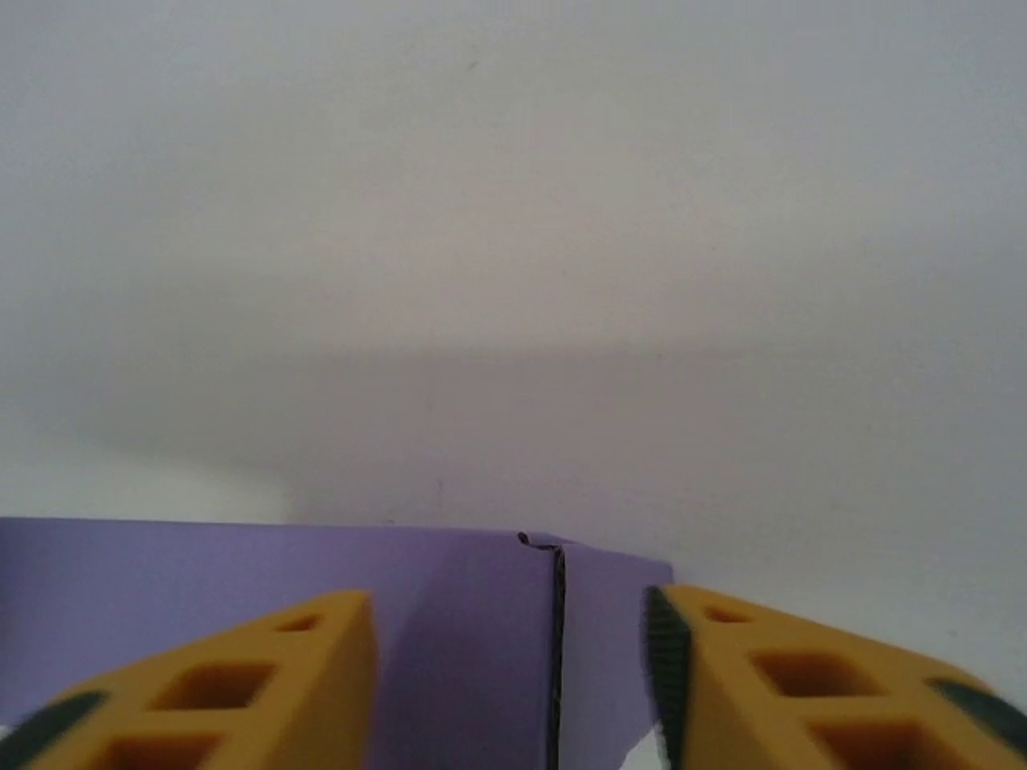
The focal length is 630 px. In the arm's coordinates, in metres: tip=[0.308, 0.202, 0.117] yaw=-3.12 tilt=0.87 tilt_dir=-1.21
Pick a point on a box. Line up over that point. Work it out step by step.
Box: at (450, 642)
Where the gripper would land: (523, 622)
Offset right in the image ≈ -0.009 m
Offset up in the image ≈ -0.003 m
Image right, in the arm's axes = (cos(yaw), sin(yaw)) = (cos(-3.12), sin(-3.12)) = (-1.000, -0.022)
Image up, in the arm's axes = (-sin(yaw), cos(yaw)) = (0.022, -1.000)
Move = offset right * image right + offset up * image up = -0.009 * (-1.000, -0.022) + (-0.003) * (0.022, -1.000) = (0.009, 0.003) m
New position = tip + move = (0.308, 0.202) + (0.009, 0.003) = (0.317, 0.205) m
Distance to move = sqrt(0.009^2 + 0.003^2) = 0.009 m
Lined up before the move (within 0.02 m)? 0.009 < 0.02, so yes
